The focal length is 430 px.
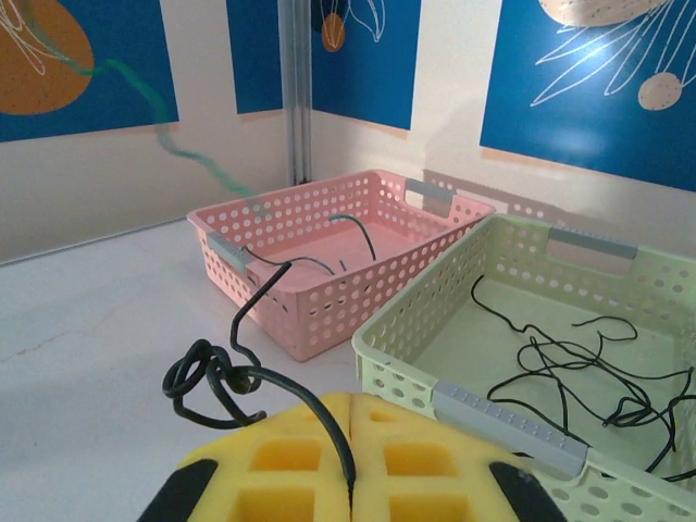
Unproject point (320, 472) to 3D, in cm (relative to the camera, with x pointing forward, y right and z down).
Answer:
(6.2, -0.4, 3.1)

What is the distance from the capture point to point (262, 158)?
83.0 centimetres

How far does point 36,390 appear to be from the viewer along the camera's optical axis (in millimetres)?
342

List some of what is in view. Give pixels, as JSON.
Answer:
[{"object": "knot", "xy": [212, 381]}, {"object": "blurred green strand", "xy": [163, 131]}]

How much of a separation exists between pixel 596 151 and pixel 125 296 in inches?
21.50

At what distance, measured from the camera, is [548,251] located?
45.3 centimetres

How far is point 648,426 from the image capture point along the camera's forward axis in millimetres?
313

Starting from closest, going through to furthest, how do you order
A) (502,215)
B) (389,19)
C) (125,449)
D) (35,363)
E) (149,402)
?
1. (125,449)
2. (149,402)
3. (35,363)
4. (502,215)
5. (389,19)

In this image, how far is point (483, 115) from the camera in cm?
56.3

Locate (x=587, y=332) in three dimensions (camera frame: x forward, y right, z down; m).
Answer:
(0.417, 0.238, 0.070)

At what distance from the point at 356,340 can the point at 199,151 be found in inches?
23.01

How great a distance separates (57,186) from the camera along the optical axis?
0.613 m

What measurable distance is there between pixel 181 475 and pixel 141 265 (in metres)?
0.522

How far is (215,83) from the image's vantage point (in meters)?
0.716

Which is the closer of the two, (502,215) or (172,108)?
(502,215)

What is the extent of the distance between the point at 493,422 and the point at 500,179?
16.51 inches

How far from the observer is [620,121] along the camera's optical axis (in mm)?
448

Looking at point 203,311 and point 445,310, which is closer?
point 445,310
